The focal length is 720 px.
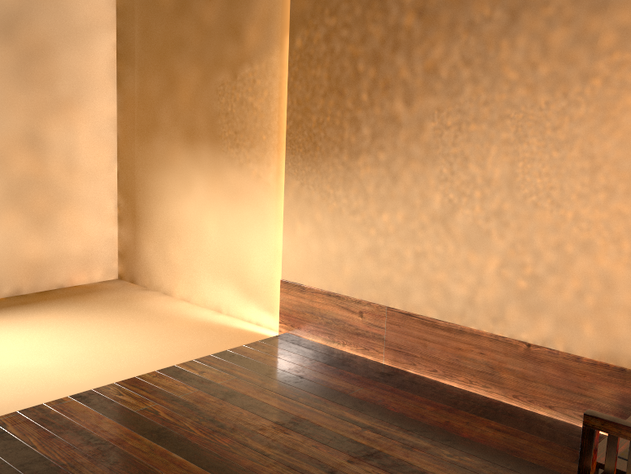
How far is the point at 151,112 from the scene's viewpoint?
5.12 meters

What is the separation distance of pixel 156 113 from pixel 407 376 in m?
2.62

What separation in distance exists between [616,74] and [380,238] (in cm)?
145

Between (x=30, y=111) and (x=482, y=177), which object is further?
(x=30, y=111)

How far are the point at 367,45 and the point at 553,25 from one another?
102 cm

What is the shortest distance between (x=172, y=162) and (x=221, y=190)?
0.52 meters

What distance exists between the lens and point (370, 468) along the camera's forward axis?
274 cm

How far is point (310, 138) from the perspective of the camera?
4.10m

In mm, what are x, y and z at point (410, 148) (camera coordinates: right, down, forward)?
(484, -448, 3640)

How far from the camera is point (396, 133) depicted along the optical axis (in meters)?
3.69

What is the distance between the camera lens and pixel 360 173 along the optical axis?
3.88 m

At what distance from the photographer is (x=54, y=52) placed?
4.97 m

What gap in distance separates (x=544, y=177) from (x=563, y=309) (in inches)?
23.4

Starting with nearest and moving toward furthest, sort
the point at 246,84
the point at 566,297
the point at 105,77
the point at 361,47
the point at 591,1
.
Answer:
the point at 591,1 → the point at 566,297 → the point at 361,47 → the point at 246,84 → the point at 105,77

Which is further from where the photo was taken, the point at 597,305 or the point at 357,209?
the point at 357,209

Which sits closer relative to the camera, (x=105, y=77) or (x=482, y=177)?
(x=482, y=177)

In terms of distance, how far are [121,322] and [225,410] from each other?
1.59 m

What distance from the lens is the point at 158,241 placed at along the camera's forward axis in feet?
17.1

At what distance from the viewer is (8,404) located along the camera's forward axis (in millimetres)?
3350

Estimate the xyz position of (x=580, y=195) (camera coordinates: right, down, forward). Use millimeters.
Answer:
(1145, -178, 3070)

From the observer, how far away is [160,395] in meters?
3.37

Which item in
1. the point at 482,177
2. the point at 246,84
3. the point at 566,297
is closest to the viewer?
the point at 566,297

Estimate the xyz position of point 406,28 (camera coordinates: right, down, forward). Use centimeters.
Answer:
(46, -104, 358)
